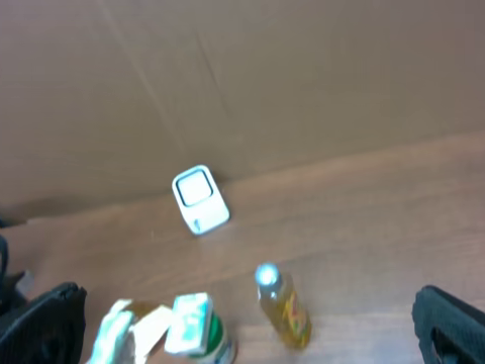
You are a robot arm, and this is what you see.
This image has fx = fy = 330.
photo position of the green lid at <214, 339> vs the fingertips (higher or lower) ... lower
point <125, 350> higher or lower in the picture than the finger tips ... lower
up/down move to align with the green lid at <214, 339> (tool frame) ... 12.3 in down
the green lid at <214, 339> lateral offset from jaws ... 2.4 in to the left
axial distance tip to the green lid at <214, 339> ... 9.7 in
